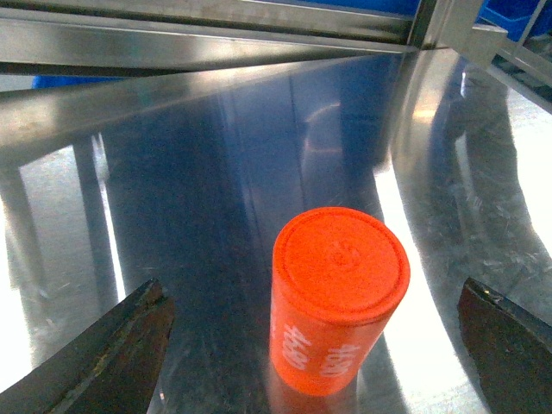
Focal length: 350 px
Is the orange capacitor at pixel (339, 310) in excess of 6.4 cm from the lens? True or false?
True
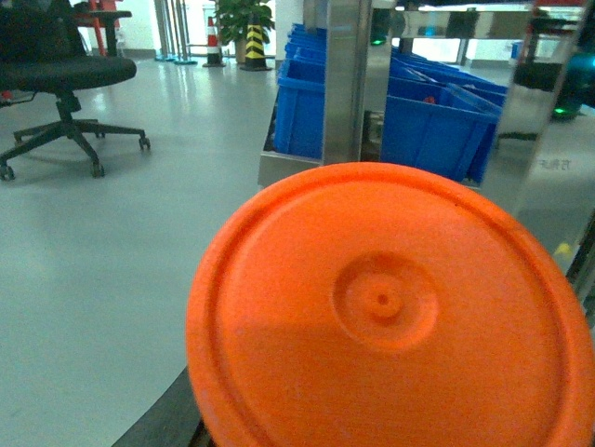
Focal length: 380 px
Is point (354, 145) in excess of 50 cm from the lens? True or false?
True
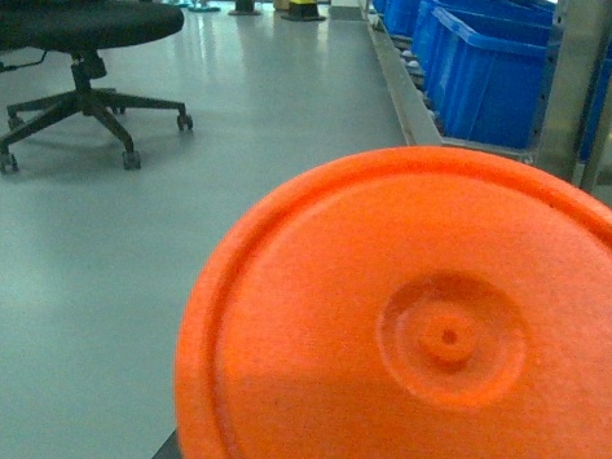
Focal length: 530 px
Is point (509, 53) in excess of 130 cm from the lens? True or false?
False
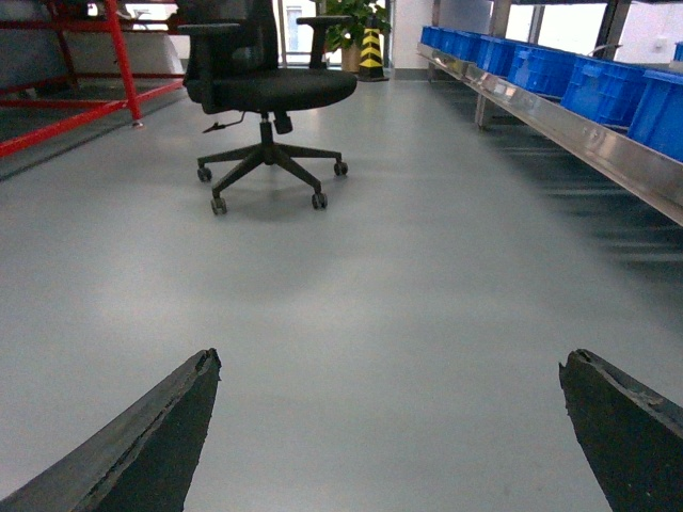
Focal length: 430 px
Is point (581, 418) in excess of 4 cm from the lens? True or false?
True
